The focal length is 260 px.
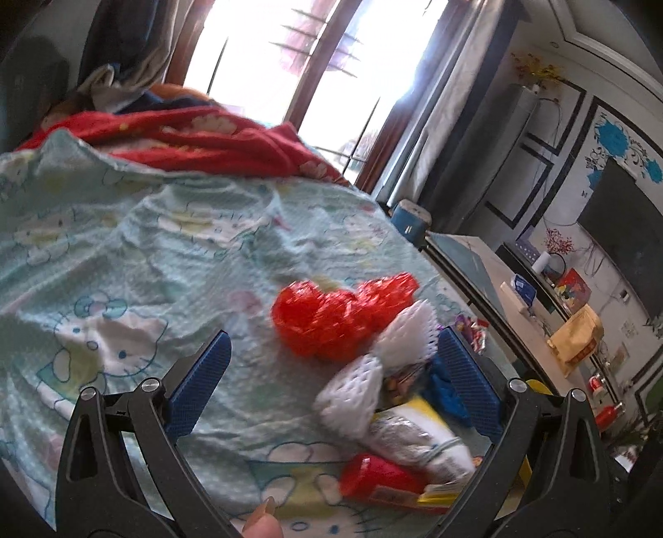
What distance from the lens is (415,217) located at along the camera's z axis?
178.0 centimetres

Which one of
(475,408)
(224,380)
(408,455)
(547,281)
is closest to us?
(475,408)

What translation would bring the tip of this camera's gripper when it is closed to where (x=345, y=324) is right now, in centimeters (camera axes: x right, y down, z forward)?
(1.0, 0.9, 5.2)

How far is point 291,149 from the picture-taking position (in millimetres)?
443

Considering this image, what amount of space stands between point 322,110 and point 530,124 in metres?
2.031

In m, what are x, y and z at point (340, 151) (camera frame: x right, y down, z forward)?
(0.068, -0.870, 1.850)

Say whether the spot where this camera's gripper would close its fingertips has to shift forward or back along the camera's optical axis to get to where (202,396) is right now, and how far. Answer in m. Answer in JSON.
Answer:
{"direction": "back", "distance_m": 0.056}

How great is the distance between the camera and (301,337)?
0.173 metres

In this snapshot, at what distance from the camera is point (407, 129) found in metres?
1.771

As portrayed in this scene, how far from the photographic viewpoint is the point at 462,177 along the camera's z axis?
2058 mm

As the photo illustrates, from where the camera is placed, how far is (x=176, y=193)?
26.8 centimetres

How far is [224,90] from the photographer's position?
1137 mm

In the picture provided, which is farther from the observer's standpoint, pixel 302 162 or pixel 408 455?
pixel 302 162

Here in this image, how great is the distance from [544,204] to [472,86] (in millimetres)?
1262

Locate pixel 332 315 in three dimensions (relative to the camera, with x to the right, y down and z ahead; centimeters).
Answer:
(0.0, 3.7, 18.2)

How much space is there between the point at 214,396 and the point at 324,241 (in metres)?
0.238

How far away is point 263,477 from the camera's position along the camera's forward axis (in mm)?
108

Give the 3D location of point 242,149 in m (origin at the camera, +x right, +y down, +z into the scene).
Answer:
(-0.148, -0.189, 0.372)

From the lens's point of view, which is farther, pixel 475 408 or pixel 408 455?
pixel 408 455

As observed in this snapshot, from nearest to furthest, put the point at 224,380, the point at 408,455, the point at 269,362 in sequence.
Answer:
the point at 408,455, the point at 224,380, the point at 269,362

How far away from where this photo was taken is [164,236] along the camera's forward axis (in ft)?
0.713

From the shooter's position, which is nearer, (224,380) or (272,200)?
(224,380)

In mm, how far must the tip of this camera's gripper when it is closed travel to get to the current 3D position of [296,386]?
73

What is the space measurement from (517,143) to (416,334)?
246.0 centimetres

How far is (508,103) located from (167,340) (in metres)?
2.652

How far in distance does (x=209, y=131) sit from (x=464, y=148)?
218.8 cm

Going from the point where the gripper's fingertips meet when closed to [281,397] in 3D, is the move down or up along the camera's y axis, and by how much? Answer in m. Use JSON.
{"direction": "down", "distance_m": 0.059}
